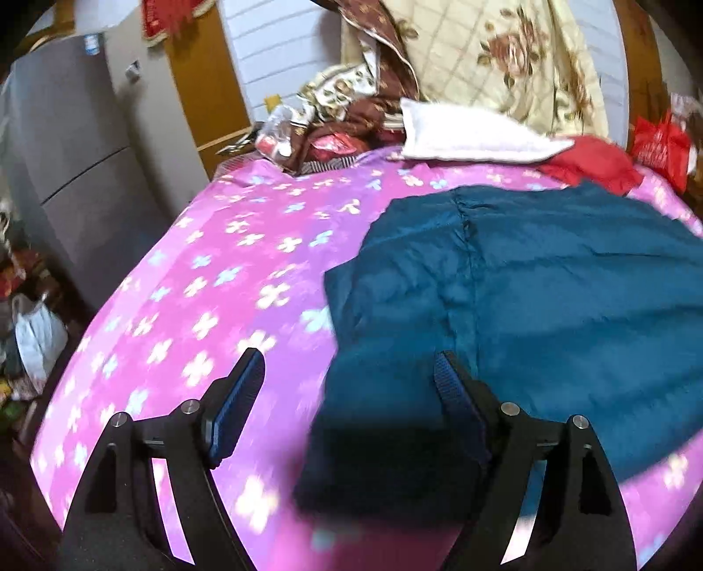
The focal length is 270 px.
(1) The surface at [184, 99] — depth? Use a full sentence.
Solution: As far as I can tell, the surface at [184, 99] is 84.0 cm from the camera.
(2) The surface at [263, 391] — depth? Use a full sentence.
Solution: As far as I can tell, the surface at [263, 391] is 21.1 cm from the camera.
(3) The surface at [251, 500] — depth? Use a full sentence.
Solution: As far as I can tell, the surface at [251, 500] is 13.9 cm from the camera.
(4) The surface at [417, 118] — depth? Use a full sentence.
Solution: As far as I can tell, the surface at [417, 118] is 60.5 cm from the camera.
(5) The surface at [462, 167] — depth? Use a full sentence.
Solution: As far as I can tell, the surface at [462, 167] is 49.6 cm from the camera.
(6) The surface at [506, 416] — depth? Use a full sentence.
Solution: As far as I can tell, the surface at [506, 416] is 6.5 cm from the camera.
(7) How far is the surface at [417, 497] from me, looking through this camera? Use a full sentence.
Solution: From where the picture was taken, the surface at [417, 497] is about 8.5 cm away.
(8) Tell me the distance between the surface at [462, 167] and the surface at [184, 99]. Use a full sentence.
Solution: The real-world distance between the surface at [462, 167] and the surface at [184, 99] is approximately 120.4 cm.
